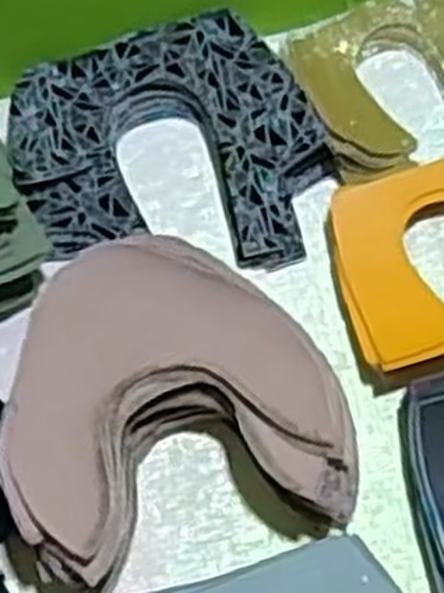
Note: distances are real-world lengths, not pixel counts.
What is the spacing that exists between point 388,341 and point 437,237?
0.098 m

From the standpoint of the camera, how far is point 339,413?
548 mm

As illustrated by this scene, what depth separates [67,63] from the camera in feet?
2.379

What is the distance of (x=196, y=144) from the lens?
0.719m

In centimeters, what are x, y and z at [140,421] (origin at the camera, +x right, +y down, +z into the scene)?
(-4.3, 6.7, 58.1)

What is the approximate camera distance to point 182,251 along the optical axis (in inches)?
23.93

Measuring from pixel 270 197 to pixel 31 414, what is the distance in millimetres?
200

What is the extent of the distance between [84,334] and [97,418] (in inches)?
1.98

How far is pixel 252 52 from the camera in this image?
72.2 centimetres

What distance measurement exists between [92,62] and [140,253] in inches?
7.01

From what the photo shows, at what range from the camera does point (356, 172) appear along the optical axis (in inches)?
26.90

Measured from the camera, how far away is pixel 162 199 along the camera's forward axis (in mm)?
698

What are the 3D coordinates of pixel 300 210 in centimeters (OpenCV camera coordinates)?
(5.0, -5.4, 68.3)

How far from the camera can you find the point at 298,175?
0.674m

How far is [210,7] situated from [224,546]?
37.2 centimetres

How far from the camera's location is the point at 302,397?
550 mm

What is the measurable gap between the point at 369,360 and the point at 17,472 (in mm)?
197

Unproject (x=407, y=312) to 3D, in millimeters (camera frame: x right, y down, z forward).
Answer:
(104, 9, 604)
